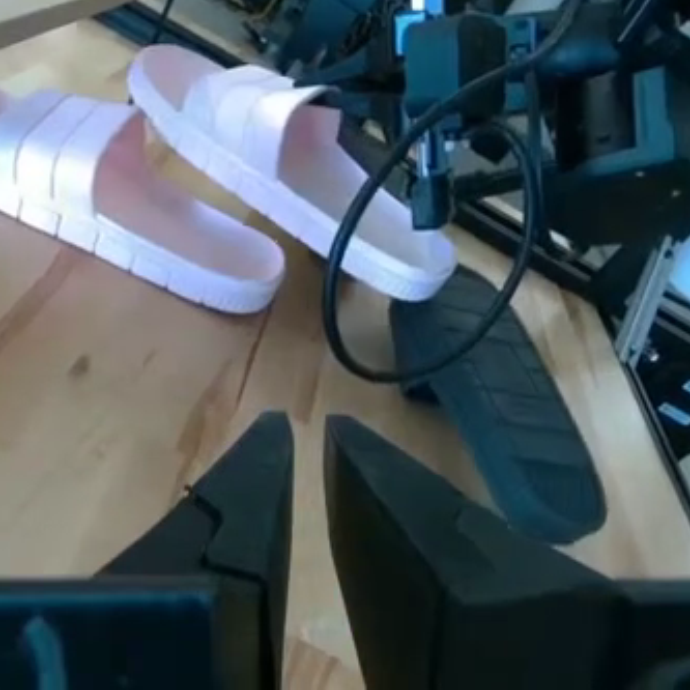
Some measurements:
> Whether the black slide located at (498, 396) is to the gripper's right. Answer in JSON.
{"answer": true}
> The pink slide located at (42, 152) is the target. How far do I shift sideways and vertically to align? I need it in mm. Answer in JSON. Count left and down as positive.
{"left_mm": 129, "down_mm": -17}
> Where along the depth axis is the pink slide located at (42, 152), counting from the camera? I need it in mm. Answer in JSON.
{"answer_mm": 385}
